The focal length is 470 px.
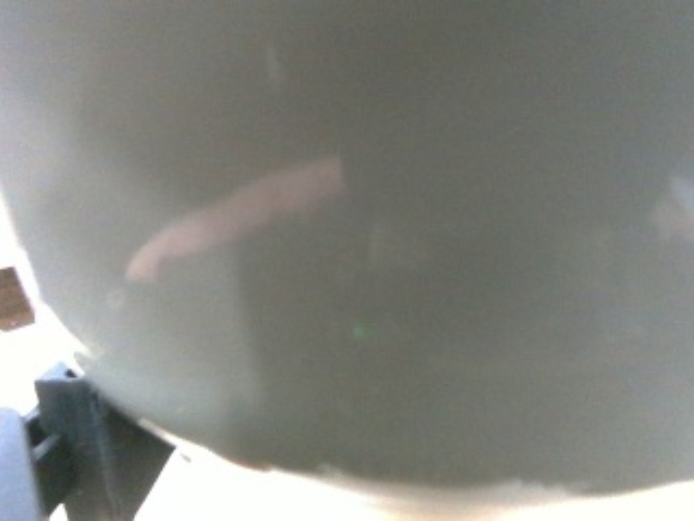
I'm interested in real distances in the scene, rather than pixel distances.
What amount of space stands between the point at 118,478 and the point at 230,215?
0.058m

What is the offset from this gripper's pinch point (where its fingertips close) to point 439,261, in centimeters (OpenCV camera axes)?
(-0.6, -0.7, -6.5)

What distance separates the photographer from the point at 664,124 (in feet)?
0.137

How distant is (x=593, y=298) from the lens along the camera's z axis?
0.048 meters

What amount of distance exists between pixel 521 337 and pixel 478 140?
22 millimetres

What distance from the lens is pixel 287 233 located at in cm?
5.0

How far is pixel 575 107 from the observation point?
0.042 metres

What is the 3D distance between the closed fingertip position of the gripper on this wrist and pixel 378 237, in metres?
0.066

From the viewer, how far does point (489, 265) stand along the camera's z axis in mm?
48

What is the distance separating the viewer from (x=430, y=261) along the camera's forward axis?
48 millimetres

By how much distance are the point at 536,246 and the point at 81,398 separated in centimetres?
7.4

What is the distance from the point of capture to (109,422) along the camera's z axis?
8.0 centimetres

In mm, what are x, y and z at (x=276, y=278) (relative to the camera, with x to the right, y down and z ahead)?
(-8, 2, 52)

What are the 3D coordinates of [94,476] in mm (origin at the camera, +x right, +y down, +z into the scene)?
(-42, 36, 80)

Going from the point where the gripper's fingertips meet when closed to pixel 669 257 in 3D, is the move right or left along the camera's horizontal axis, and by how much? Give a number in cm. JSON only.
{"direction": "right", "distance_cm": 1.7}

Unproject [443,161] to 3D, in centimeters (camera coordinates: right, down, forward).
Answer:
(0.9, -0.9, 4.5)

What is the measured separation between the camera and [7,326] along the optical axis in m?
1.718

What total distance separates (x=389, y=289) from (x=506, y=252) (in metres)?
0.013

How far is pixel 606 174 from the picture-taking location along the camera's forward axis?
44mm
